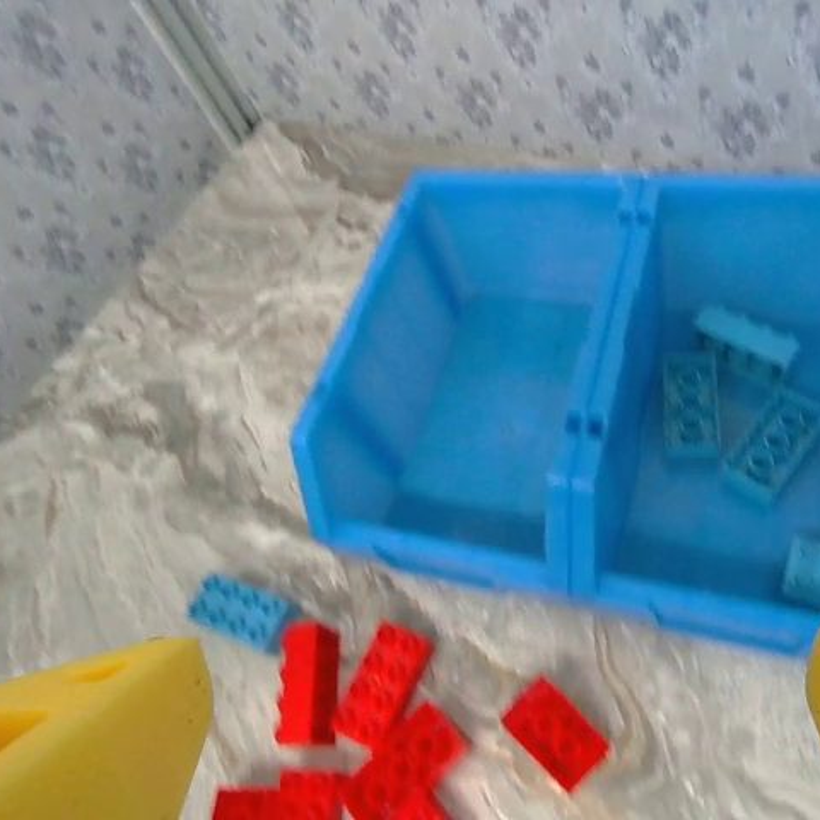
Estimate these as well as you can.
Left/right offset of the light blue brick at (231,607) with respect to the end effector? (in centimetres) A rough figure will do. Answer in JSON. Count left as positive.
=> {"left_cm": 17}
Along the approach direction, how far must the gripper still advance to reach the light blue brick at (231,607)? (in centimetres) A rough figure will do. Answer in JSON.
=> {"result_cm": 25}
